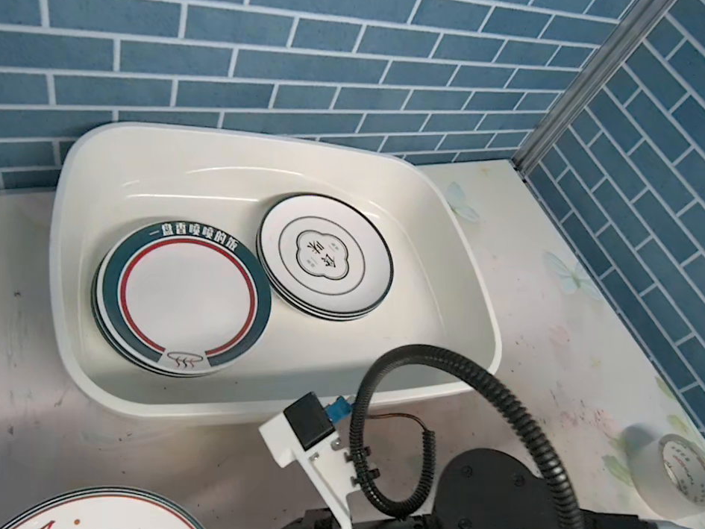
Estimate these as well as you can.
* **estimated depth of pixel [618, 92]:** 90 cm
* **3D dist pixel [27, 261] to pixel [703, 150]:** 93 cm
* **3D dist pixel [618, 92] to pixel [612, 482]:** 60 cm
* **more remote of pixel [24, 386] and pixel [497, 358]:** Pixel [497, 358]
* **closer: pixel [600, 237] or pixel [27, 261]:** Pixel [27, 261]
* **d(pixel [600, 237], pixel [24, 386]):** 92 cm
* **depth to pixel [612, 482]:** 65 cm
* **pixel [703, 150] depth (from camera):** 80 cm
